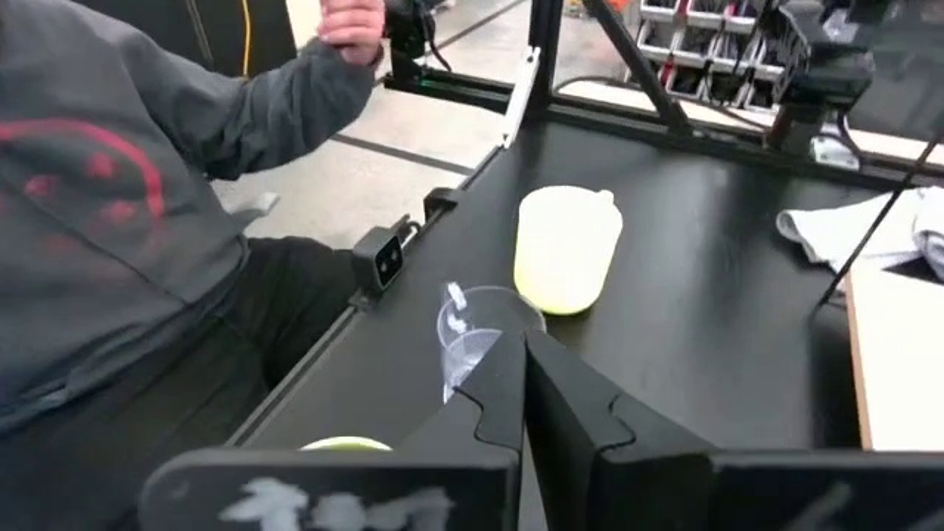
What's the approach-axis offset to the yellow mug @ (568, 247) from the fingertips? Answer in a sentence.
I'd say 0.265 meters.
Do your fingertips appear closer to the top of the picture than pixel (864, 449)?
Yes.
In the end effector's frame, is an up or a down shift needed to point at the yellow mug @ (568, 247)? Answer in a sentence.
Go down.
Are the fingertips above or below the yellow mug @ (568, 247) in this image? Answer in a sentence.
The fingertips appear below the yellow mug @ (568, 247) in the image.
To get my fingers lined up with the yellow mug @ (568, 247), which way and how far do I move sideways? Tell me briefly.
Probably 0.066 meters to the right.
